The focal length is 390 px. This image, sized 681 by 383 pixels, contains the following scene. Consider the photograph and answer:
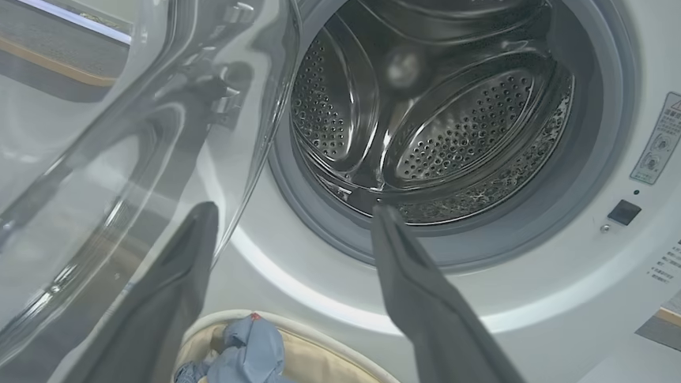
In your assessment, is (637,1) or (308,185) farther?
(308,185)

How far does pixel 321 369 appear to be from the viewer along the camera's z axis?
47.4 cm

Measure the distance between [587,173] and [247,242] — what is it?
1.129 ft

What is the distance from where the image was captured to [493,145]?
69.6cm

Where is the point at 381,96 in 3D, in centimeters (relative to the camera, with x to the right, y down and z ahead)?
(7.1, -17.1, 71.1)

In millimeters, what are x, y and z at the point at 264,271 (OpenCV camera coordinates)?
(-89, 92, 447)

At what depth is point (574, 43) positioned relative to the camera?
33.7 centimetres

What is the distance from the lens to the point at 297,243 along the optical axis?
44.5 centimetres

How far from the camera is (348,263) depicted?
455mm

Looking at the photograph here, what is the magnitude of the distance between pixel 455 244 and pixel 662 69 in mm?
239

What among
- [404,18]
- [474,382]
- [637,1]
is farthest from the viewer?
[404,18]

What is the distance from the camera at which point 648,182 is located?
1.229 feet

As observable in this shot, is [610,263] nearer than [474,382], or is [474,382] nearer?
[474,382]

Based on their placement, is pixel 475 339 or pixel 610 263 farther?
pixel 610 263

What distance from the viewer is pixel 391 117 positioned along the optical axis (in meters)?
0.72

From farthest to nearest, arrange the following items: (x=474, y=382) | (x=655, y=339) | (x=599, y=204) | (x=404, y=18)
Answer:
(x=655, y=339) > (x=404, y=18) > (x=599, y=204) > (x=474, y=382)

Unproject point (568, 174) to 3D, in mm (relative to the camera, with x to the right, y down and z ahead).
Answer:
(212, -16, 384)

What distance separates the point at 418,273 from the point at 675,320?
4.876 feet

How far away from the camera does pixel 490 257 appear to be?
427 millimetres

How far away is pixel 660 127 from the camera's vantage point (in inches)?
13.79

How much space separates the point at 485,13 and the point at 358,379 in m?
0.54

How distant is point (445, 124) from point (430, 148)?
0.05 meters

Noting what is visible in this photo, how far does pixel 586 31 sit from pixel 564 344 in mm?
326
